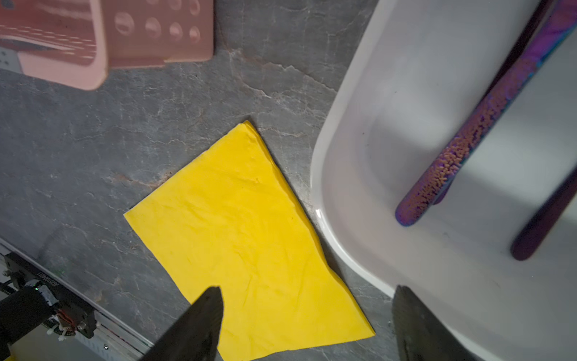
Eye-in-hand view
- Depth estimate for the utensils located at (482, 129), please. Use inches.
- 4.7 inches
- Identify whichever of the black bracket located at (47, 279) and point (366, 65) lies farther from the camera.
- the black bracket located at (47, 279)
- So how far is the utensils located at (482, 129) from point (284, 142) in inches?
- 4.8 inches
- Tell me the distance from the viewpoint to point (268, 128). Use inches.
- 7.2 inches
